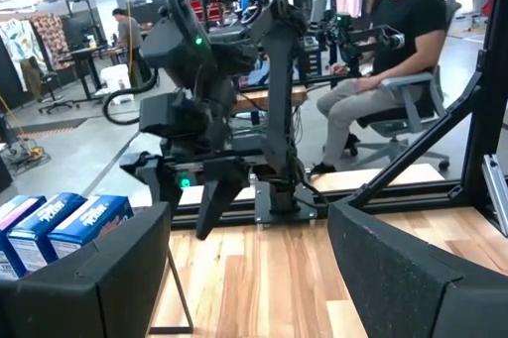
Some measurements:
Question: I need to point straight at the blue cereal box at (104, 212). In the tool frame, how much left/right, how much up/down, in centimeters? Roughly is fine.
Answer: left: 13; down: 10

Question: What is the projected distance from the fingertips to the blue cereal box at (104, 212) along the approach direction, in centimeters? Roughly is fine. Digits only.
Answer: 18

